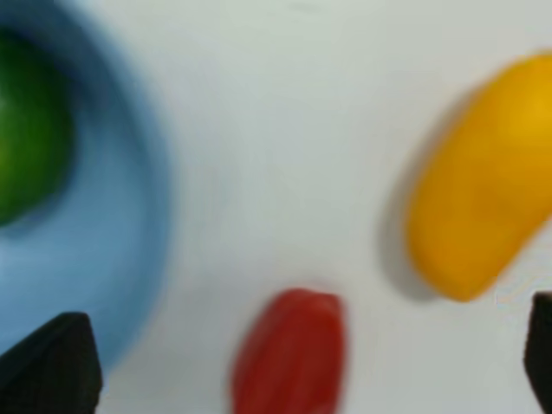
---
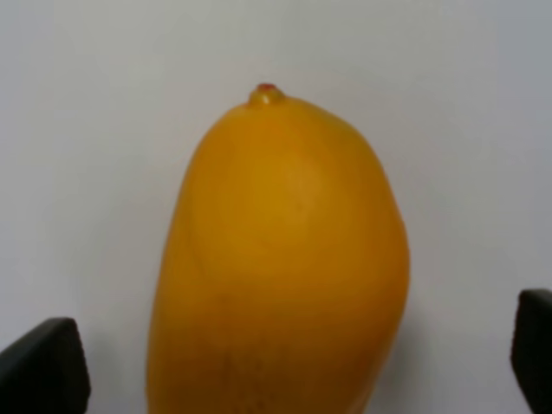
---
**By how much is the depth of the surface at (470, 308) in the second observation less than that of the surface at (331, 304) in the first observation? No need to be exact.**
12 cm

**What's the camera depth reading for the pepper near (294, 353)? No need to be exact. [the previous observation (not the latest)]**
roughly 30 cm

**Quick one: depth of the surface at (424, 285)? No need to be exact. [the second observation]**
roughly 19 cm

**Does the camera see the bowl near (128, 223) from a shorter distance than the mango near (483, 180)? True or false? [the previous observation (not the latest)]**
false

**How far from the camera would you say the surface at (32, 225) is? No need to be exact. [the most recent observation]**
roughly 19 cm

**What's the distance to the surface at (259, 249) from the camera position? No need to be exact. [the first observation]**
roughly 33 cm

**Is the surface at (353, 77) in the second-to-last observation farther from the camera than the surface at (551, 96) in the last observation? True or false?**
true

